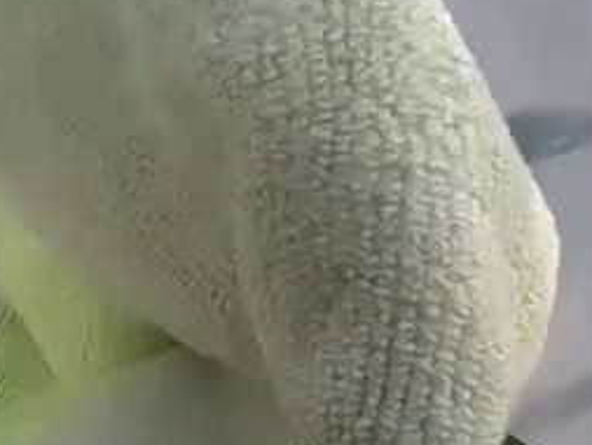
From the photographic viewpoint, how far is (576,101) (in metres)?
0.342

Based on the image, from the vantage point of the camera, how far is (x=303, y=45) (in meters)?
0.087

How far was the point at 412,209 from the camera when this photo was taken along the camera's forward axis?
0.083m

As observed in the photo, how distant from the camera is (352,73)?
8.6 cm

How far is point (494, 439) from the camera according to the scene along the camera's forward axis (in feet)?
0.253
